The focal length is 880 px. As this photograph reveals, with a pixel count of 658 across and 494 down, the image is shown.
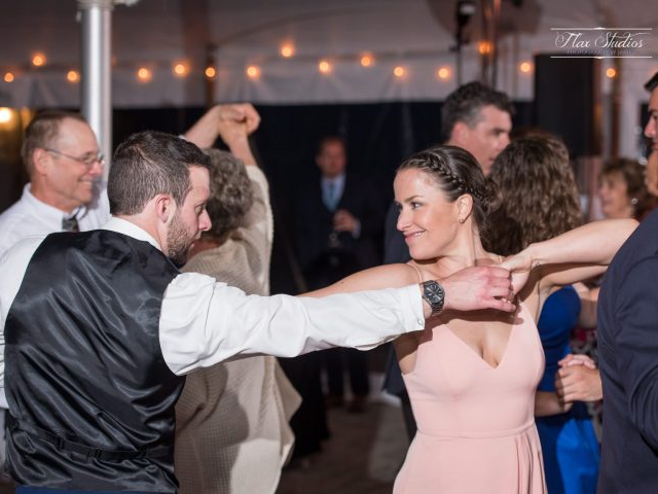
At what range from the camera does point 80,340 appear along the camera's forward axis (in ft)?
5.70

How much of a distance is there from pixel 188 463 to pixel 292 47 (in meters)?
4.33

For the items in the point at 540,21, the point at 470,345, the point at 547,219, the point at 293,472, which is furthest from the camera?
the point at 540,21

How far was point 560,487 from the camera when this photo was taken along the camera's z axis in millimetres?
2537

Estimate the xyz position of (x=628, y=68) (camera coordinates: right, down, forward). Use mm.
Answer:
(1982, -1180, 5852)

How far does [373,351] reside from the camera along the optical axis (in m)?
6.77

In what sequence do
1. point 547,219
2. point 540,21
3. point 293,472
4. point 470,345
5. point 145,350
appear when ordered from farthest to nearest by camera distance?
1. point 540,21
2. point 293,472
3. point 547,219
4. point 470,345
5. point 145,350

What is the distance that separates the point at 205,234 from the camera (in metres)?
2.60

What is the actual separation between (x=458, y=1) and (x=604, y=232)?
3.95 metres

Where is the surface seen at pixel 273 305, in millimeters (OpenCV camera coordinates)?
(-112, 118, 1796)

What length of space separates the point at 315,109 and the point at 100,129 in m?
3.36

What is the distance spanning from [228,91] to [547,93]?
2.36m

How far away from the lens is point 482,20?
593 centimetres

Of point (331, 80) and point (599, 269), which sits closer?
point (599, 269)

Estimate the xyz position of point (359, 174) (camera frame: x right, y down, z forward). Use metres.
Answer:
(0.22, -0.54, 6.54)

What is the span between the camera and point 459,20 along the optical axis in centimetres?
570

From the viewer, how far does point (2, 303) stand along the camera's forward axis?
1.80 meters

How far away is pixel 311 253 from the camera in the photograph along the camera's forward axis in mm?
6343

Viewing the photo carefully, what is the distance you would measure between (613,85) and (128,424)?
4986mm

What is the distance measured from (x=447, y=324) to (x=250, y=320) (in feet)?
1.83

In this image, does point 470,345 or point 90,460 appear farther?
point 470,345

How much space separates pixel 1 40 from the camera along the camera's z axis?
6.14 metres

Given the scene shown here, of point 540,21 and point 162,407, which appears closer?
point 162,407
